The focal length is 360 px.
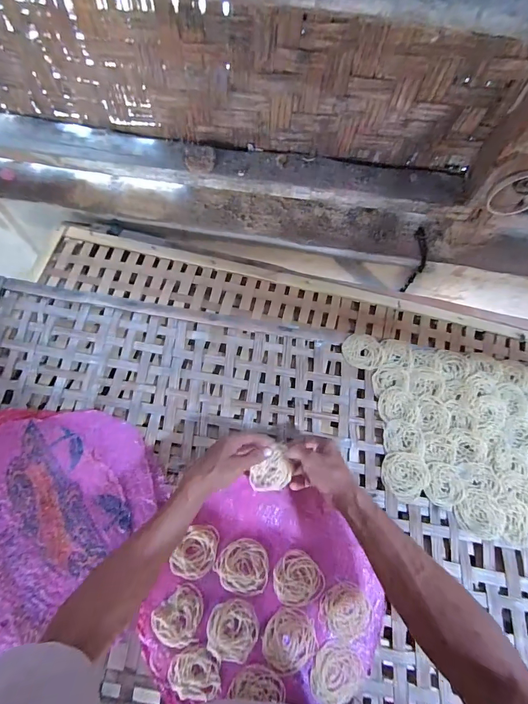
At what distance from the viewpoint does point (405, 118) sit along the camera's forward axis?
2.049 ft

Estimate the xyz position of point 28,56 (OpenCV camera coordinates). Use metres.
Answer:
(-0.389, -0.488, 0.585)

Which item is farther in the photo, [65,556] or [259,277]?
[259,277]

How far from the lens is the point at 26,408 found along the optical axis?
0.619 meters

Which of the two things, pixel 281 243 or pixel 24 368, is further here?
pixel 281 243

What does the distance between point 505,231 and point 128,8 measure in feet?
2.681

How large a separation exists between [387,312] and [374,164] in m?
0.301

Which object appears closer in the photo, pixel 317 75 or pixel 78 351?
pixel 317 75

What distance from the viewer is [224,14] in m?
0.513

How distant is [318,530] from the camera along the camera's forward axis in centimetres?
56.7

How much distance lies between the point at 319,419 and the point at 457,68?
0.596 m

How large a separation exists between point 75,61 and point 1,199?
13.81 inches

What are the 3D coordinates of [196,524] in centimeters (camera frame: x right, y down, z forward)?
(-10.5, 26.9, 55.3)

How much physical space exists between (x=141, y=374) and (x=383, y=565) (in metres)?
0.488

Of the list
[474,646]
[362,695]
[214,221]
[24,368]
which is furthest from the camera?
[214,221]

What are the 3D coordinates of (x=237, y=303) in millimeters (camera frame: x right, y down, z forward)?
(-55, -99, 726)

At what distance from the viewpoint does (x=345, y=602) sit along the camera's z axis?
528mm

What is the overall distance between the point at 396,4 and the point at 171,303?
1.802ft

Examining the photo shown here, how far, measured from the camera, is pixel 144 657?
498 millimetres

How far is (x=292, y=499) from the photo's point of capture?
57.6 centimetres

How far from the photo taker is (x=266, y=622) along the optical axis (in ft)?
1.679

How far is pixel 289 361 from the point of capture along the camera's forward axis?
0.683 meters

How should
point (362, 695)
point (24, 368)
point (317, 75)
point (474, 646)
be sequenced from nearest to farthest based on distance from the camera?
point (474, 646) → point (362, 695) → point (317, 75) → point (24, 368)
